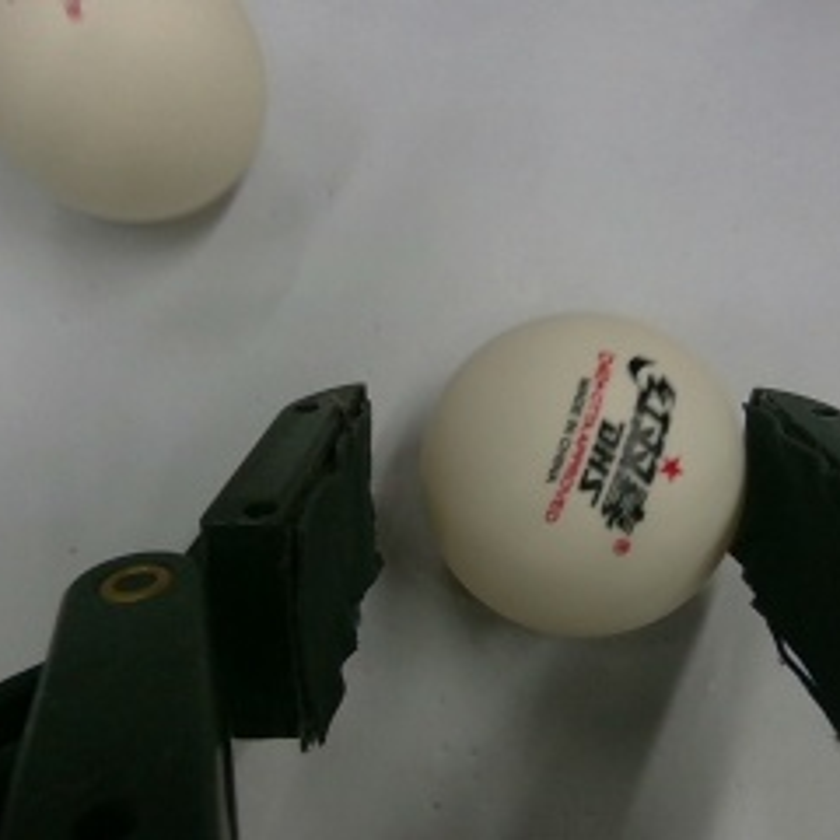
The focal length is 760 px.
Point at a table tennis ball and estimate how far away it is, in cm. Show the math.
Location: (582, 460)
Endpoints: (584, 316), (584, 635)
Span in the image = 635 − 316 = 319 px
True span ≈ 3.5 cm
Depth = focal length × true span / span in the image = 760 × 3.5 / 319 = 8.3 cm
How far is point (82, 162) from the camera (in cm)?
9.9
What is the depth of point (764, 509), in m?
0.086
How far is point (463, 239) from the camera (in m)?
0.127
